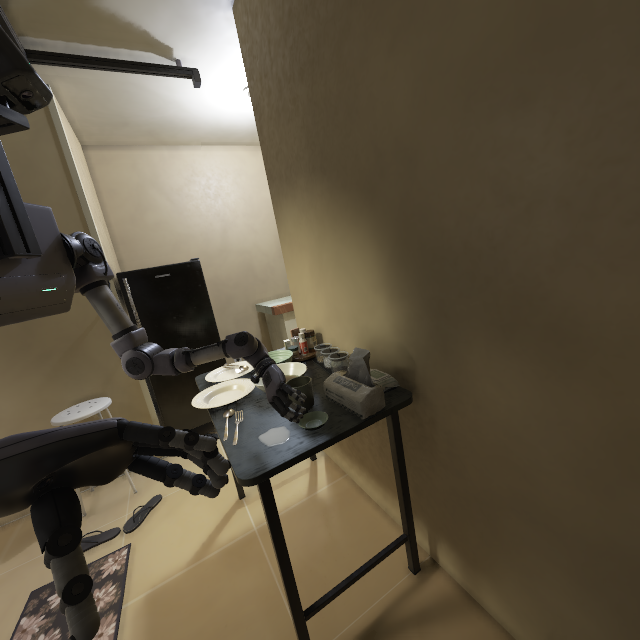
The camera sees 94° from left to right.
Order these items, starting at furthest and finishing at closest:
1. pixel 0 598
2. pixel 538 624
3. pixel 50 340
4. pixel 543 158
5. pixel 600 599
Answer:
pixel 50 340 > pixel 0 598 > pixel 538 624 > pixel 600 599 > pixel 543 158

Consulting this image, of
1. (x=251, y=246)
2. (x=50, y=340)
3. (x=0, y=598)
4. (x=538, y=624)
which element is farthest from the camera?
(x=251, y=246)

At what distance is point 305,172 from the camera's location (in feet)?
4.186

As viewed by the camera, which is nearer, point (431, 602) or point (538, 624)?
point (538, 624)

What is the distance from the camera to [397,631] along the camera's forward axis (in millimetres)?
991

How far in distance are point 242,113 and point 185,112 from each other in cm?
44.5

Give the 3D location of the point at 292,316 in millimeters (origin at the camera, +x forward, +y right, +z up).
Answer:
(2937, -270, 34)

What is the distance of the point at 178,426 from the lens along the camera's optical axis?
7.475 feet

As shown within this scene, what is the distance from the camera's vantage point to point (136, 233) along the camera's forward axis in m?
2.746

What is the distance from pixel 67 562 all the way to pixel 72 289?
0.739m

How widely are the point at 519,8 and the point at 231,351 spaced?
36.59 inches

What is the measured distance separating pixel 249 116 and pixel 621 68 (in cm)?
272.0

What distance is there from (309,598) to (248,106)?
308.3 centimetres

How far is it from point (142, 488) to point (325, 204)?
209.0 centimetres

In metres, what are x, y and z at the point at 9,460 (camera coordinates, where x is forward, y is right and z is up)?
(0.204, -0.212, -0.096)

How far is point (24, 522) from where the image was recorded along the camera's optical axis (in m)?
1.834

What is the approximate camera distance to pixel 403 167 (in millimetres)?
827

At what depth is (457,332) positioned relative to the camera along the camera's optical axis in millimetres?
813

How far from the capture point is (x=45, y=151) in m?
1.771

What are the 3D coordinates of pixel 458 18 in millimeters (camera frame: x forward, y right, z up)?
(612, 284, 617)

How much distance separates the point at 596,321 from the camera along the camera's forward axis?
544mm

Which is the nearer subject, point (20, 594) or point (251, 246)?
point (20, 594)
